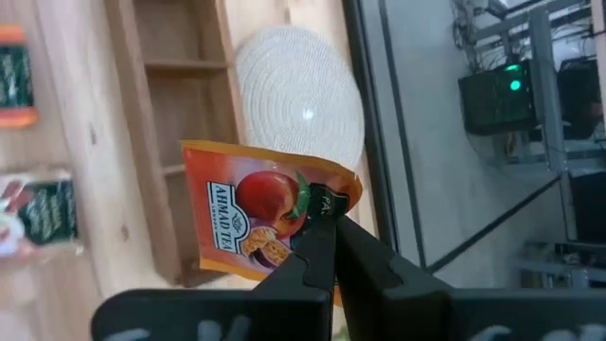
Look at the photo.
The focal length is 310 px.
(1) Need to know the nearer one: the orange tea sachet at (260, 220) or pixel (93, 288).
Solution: Should be the orange tea sachet at (260, 220).
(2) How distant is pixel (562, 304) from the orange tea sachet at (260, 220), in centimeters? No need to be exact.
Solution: Somewhere around 9 centimeters.
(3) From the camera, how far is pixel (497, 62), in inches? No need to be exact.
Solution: Roughly 99 inches from the viewpoint.
